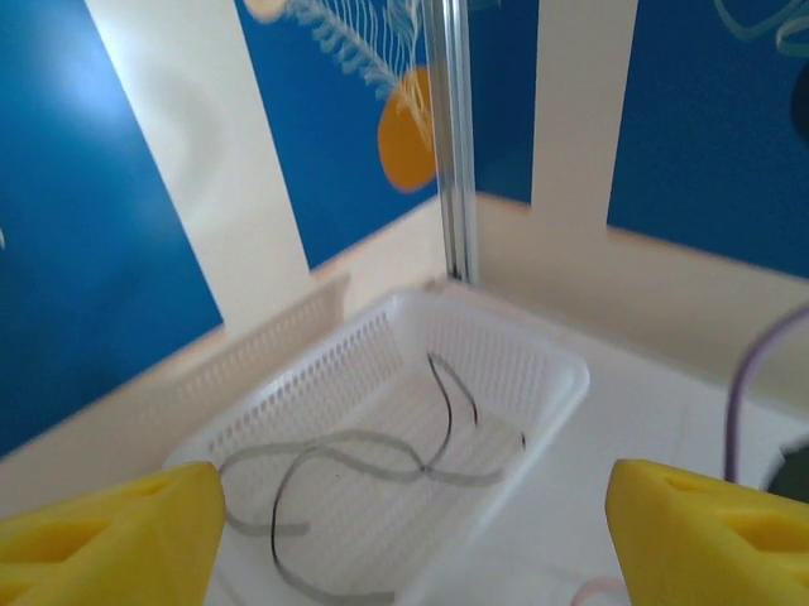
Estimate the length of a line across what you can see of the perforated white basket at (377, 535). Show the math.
Real size ~ 36.0 cm
Edges: (220, 583), (543, 338)
Apparent size = sqrt((543 - 220)**2 + (583 - 338)**2) = 405 px
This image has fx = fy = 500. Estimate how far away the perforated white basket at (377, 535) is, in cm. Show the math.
Distance = focal length * real size / apparent size = 500 * 36.0 / 405 = 44.4 cm
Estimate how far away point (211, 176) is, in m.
0.495
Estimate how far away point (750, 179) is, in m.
0.501
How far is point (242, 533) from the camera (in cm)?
46.7
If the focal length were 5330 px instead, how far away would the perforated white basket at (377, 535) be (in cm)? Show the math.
Distance = focal length * real size / apparent size = 5330 * 36.0 / 405 = 473.8 cm
